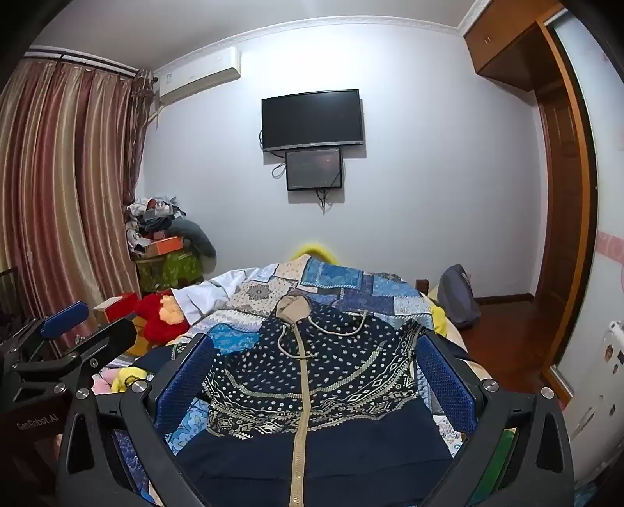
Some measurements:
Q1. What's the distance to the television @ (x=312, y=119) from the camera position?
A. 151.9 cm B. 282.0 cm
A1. A

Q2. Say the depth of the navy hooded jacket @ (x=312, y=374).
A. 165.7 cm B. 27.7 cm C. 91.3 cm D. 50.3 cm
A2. D

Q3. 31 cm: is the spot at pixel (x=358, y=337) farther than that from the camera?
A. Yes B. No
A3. A

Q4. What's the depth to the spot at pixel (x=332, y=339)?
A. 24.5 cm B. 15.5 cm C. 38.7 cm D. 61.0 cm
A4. D

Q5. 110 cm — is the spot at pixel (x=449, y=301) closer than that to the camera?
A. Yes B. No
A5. B

